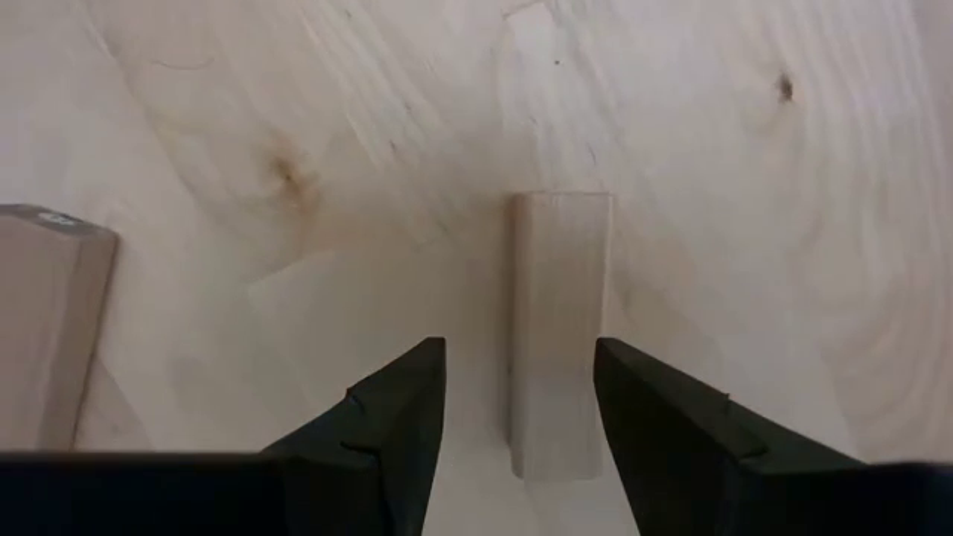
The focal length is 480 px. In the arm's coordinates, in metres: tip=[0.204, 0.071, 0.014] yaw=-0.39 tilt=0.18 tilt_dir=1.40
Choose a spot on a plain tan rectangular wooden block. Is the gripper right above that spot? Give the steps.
Plain tan rectangular wooden block: pixel (560, 221)
Going straight down, the gripper lands at: (521, 323)
Error right in the image ≈ 0.009 m
Error up in the image ≈ 0.028 m
Image right, in the arm's axes = (cos(yaw), sin(yaw)) = (cos(-0.39), sin(-0.39)) = (0.925, -0.380)
Image up, in the arm's axes = (-sin(yaw), cos(yaw)) = (0.380, 0.925)
Move = error right * image right + error up * image up = 0.009 * (0.925, -0.380) + 0.028 * (0.380, 0.925) = (0.019, 0.022) m
Goal = tip + move = (0.204, 0.071) + (0.019, 0.022) = (0.223, 0.093) m
Distance to move = sqrt(0.019^2 + 0.022^2) = 0.029 m
Lined up (within 0.02 m)? 0.029 >= 0.02, so no
